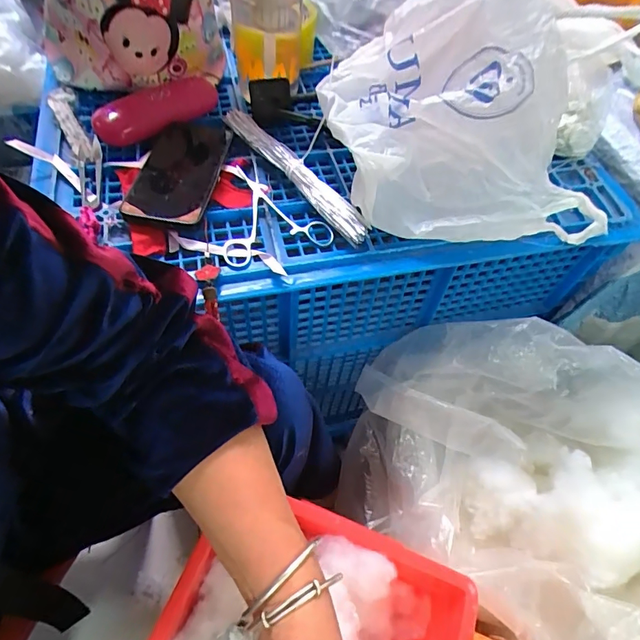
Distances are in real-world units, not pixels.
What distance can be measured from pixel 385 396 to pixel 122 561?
0.552 metres

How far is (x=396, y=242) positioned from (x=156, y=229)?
237 millimetres

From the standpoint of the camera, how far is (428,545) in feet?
1.478

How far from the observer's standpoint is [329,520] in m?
0.403

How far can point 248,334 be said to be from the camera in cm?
48.9

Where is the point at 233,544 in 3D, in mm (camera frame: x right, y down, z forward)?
(-54, 141, 276)

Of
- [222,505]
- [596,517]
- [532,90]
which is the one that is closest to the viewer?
[222,505]

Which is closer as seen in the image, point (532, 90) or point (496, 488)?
point (532, 90)

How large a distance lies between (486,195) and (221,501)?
36.5cm

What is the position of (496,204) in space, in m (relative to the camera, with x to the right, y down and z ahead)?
(0.175, -0.114, 0.435)

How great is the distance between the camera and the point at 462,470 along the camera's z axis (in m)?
0.520

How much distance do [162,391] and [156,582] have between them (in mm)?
560

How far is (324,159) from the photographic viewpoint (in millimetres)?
526

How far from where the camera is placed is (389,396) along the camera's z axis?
497mm

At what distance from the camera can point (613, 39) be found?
0.457 metres

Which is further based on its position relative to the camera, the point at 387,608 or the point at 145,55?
the point at 145,55

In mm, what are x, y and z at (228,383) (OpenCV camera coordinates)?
(-67, 47, 322)

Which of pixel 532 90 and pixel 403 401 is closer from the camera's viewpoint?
pixel 532 90

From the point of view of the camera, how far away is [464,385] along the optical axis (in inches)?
19.95

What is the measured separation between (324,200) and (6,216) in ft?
0.950

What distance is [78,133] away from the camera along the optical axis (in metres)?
0.485

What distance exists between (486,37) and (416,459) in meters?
0.432

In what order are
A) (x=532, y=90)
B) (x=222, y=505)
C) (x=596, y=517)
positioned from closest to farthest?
1. (x=222, y=505)
2. (x=532, y=90)
3. (x=596, y=517)
